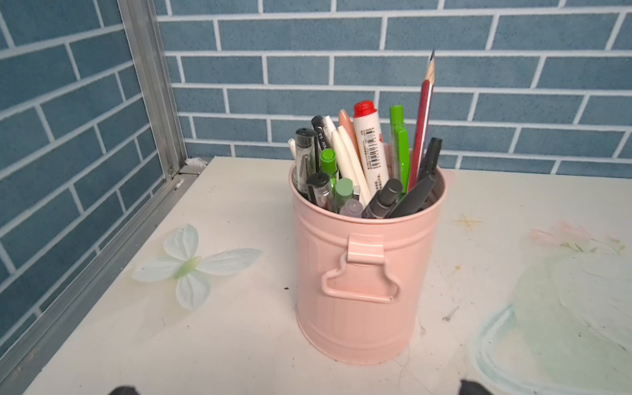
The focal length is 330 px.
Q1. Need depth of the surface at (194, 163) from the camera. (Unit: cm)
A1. 51.4cm

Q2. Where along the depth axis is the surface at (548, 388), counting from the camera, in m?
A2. 0.220m

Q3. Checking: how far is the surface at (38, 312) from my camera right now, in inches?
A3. 12.1in

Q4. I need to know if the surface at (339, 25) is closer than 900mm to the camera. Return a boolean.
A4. true

